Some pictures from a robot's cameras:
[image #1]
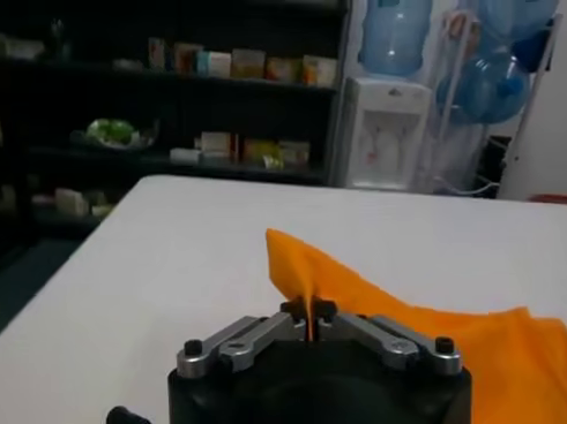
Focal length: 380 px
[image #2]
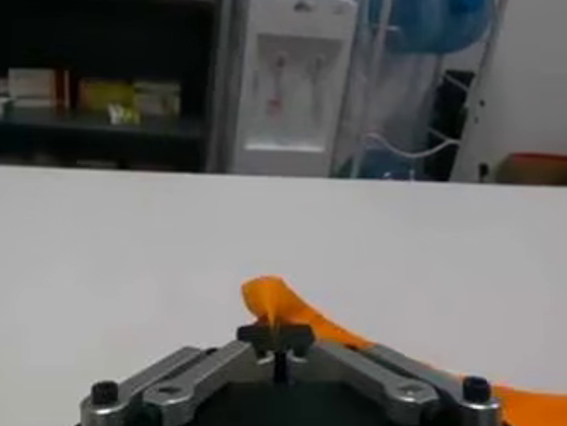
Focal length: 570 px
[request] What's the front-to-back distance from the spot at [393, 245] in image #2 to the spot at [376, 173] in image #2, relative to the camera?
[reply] By about 52.5 in.
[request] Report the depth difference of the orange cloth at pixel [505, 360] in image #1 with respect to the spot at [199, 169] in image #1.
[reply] Just about -56.3 in.
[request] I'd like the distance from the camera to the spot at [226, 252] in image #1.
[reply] About 16.8 in from the camera.
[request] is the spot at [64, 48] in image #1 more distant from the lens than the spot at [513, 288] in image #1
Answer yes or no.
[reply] yes
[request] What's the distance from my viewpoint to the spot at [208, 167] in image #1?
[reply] The camera is 66.9 in from the spot at [208, 167] in image #1.
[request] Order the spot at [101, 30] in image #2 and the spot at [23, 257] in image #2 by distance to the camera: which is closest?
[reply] The spot at [23, 257] in image #2.
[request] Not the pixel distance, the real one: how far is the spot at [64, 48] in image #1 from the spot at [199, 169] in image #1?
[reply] Roughly 29.2 in in a straight line.
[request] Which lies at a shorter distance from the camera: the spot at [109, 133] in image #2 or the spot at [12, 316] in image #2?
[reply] Closer: the spot at [12, 316] in image #2
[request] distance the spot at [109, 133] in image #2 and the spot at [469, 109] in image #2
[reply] I get 41.8 in.
